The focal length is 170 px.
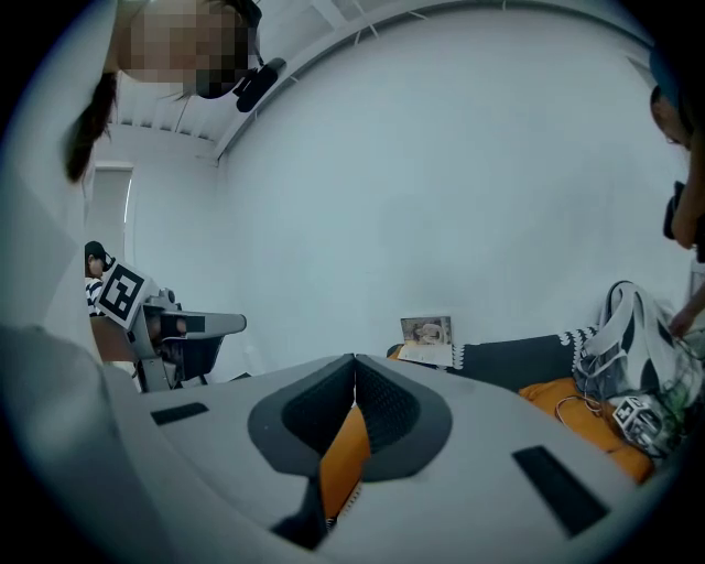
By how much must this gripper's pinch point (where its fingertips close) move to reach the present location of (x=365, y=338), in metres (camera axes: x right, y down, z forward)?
(0.070, 0.276, 0.770)

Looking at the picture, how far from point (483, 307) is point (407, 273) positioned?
1.157ft

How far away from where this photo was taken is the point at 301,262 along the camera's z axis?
103.6 centimetres

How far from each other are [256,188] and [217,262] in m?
0.949

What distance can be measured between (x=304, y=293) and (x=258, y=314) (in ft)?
2.305

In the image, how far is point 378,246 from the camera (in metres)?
0.769

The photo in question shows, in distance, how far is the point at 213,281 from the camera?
1484 millimetres

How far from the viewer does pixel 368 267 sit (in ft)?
2.656

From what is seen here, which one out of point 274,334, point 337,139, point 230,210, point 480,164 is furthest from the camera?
point 230,210

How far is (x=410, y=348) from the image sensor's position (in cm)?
68.8

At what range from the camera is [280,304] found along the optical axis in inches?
47.66

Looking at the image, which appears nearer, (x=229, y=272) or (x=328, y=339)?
(x=328, y=339)

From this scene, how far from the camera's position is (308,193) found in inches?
36.72

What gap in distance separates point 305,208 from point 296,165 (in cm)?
33.6

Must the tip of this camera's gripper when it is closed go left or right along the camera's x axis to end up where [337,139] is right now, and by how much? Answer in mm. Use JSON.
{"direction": "left", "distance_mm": 85}

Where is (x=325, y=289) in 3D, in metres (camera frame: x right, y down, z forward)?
(-0.165, 0.062, 0.965)

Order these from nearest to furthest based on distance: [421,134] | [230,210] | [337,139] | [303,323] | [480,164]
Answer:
[480,164] < [421,134] < [337,139] < [303,323] < [230,210]

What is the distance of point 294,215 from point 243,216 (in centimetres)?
74.5

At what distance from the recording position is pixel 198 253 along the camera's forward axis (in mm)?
1377

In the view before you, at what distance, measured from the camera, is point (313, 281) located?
100.3 cm

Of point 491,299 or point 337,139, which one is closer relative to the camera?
point 491,299

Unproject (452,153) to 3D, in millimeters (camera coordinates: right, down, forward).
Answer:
(413, -525, 541)

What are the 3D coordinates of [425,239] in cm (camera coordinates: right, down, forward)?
(30.3, -16.4, 65.8)

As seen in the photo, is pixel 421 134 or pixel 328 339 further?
pixel 328 339

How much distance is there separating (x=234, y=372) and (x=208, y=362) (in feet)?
6.524

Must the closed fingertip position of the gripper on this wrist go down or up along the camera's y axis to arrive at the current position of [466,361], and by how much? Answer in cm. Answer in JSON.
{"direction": "down", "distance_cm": 29.7}

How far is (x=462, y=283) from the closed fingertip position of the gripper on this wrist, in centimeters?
67.1
